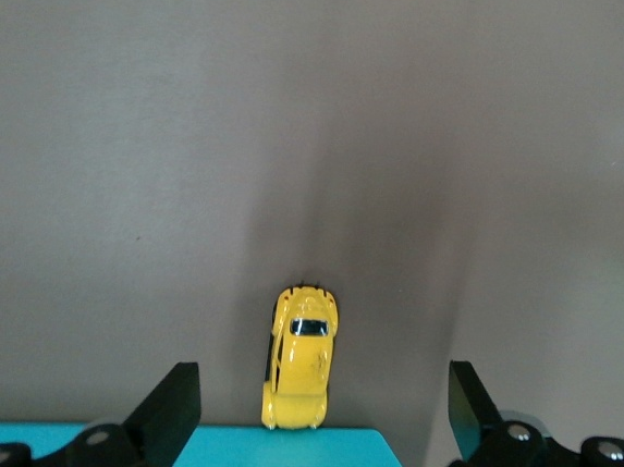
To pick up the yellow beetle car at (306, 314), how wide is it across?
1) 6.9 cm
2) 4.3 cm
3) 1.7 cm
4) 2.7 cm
2) 4.3 cm
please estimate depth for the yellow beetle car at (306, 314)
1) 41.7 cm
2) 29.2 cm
2) 29.2 cm
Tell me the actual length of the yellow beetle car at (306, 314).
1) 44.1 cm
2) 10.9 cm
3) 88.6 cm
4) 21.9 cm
2) 10.9 cm
